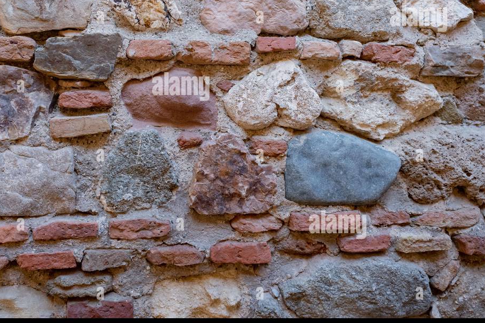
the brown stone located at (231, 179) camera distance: 1.3 m
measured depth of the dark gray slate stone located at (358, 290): 1.2 m
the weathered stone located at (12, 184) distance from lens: 1.2 m
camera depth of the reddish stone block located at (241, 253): 1.2 m
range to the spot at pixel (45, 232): 1.2 m
